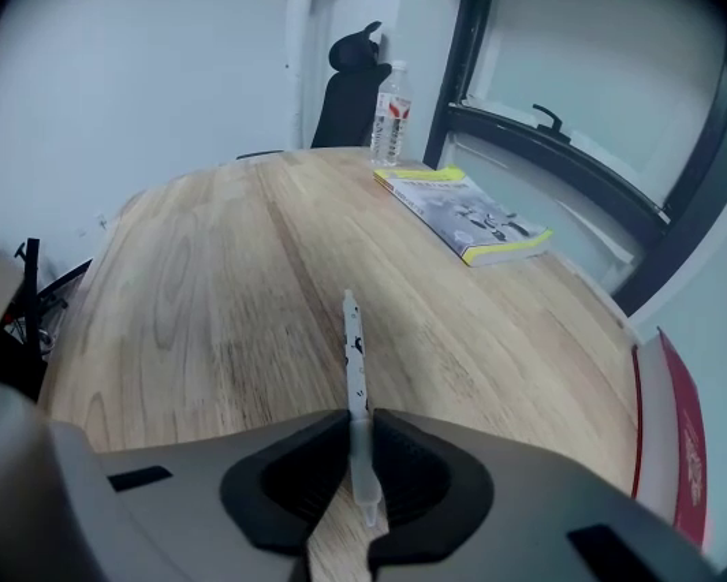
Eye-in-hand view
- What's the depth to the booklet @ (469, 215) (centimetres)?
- 27.3 centimetres
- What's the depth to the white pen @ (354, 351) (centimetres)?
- 12.7 centimetres
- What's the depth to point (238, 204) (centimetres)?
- 26.6 centimetres
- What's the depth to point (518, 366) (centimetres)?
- 13.6 centimetres
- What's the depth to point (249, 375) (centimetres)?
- 11.4 centimetres
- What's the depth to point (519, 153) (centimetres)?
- 53.3 centimetres
